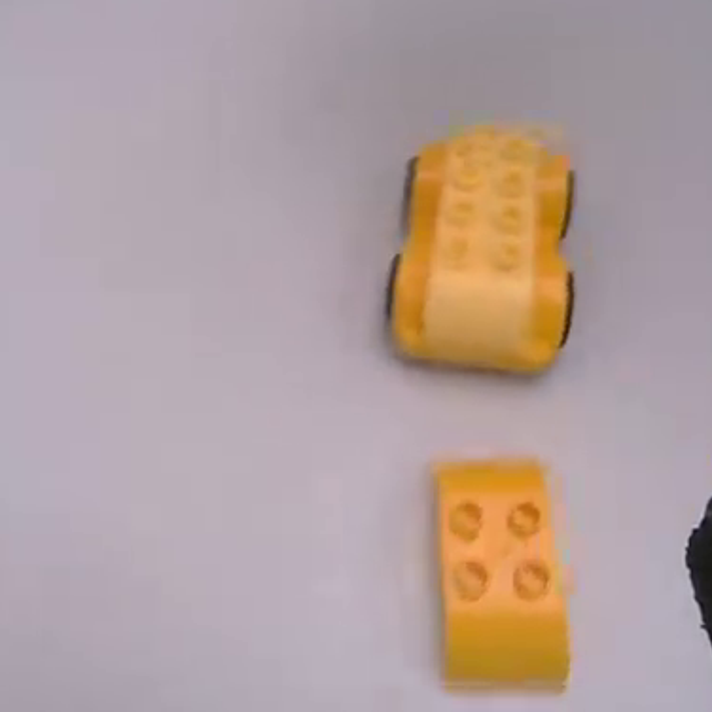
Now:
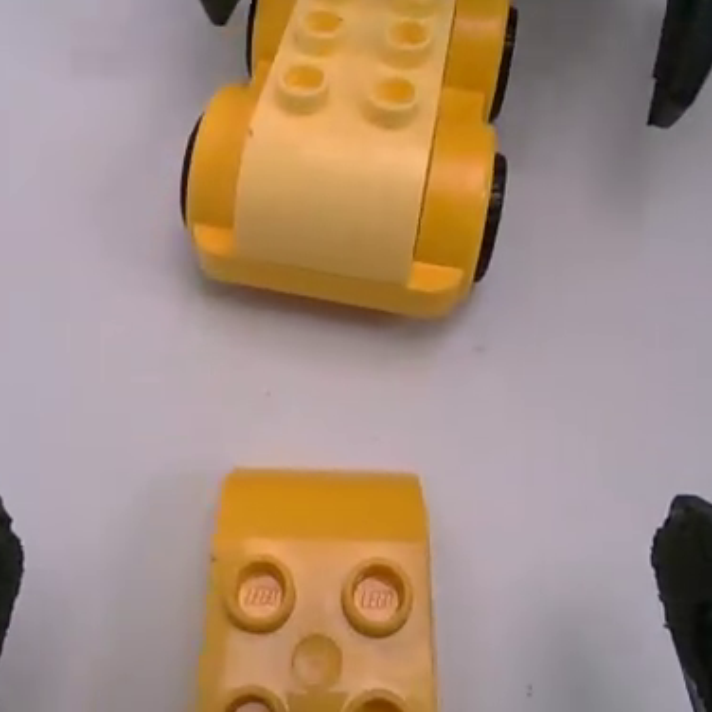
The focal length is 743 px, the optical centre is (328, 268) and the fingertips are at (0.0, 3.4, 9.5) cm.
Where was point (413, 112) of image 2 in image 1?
[520, 260]
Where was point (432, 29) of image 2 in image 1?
[524, 206]
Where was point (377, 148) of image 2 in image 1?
[502, 284]
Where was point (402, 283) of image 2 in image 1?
[519, 354]
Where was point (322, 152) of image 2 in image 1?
[472, 289]
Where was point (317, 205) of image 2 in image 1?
[471, 317]
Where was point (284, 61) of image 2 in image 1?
[443, 236]
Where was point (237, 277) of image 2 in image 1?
[423, 355]
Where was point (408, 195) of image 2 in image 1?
[521, 308]
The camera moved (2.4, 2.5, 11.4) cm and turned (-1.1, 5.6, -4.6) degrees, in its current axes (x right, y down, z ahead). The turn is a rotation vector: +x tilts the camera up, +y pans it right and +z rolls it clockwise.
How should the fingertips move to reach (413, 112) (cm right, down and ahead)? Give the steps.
In image 1: (520, 260)
Lens distortion: small
Without the rotation = (520, 260) rotated by (1.1, -5.6, 4.6) degrees = (445, 258)
Parallax in y = 258 - 112 = 146 px
Pixels from centre = 258 - 268 = -10 px
Depth = (focal length * move down - pixels from centre * move ahead) / parallax = (743 * 2.5 - (-10) * 11.4) / 146 = (1857.5 - (-114)) / 146 = 1971.5 / 146 = 13.5 cm
Right of the camera = (x - centre x) * depth / focal length = (413 - 328) * 13.5 / 743 = 1.5 cm
Down from the camera = (y - centre y) * depth / focal length = (112 - 268) * 13.5 / 743 = -2.8 cm
From the fingertips = (right, down, depth) - fingertips = (1.5, -2.8, 13.5) - (0.0, 3.4, 9.5) = (1.5, -6.2, 4.0) cm
Is that point where the fingertips would close? no
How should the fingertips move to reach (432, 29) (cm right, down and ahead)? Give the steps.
In image 1: (524, 206)
Lens distortion: small
Without the rotation = (524, 206) rotated by (1.1, -5.6, 4.6) degrees = (453, 206)
Parallax in y = 206 - 29 = 177 px
Pixels from centre = 206 - 268 = -62 px
Depth = (focal length * move down - pixels from centre * move ahead) / parallax = (743 * 2.5 - (-62) * 11.4) / 177 = (1857.5 - (-706.8)) / 177 = 2564.3 / 177 = 14.5 cm
Right of the camera = (x - centre x) * depth / focal length = (432 - 328) * 14.5 / 743 = 2.0 cm
Down from the camera = (y - centre y) * depth / focal length = (29 - 268) * 14.5 / 743 = -4.7 cm
From the fingertips = (right, down, depth) - fingertips = (2.0, -4.7, 14.5) - (0.0, 3.4, 9.5) = (2.0, -8.1, 5.0) cm
Is that point where the fingertips would close? no
